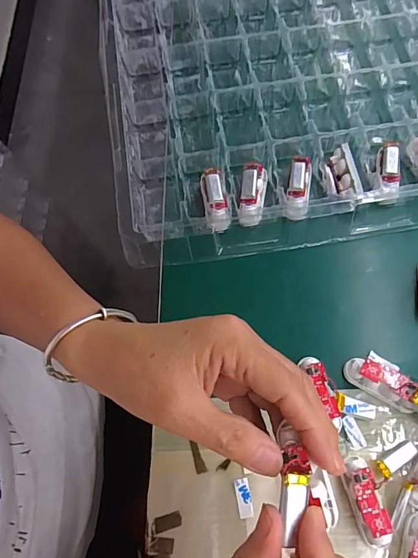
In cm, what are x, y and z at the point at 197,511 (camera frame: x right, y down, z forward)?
(-0.7, 17.1, 26.7)

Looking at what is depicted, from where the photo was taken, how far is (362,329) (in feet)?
1.076

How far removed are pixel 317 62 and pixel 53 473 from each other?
1.678 feet

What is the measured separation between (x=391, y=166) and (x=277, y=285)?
0.148 metres

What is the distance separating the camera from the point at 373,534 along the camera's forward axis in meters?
0.234

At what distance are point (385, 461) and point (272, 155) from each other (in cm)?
28.9

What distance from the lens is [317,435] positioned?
0.179 m

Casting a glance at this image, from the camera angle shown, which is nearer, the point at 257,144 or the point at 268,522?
the point at 268,522

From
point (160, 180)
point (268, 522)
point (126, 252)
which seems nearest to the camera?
point (268, 522)

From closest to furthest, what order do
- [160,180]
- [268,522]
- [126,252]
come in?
[268,522] → [126,252] → [160,180]

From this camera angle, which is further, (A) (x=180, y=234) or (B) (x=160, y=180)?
(B) (x=160, y=180)

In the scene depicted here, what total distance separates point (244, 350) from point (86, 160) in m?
1.324

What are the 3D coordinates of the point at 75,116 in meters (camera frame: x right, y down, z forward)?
(-0.455, -0.543, 1.565)

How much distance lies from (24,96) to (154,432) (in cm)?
167.4

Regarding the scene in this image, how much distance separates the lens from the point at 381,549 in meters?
0.241

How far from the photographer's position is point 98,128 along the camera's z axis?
4.725ft

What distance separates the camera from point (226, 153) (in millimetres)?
389

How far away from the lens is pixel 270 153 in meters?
0.398

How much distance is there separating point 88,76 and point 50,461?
1548 millimetres

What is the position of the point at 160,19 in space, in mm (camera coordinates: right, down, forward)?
(-49, -282, 509)

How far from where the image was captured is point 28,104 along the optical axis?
5.409 feet

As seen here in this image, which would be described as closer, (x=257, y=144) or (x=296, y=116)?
(x=257, y=144)

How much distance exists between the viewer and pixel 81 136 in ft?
4.873
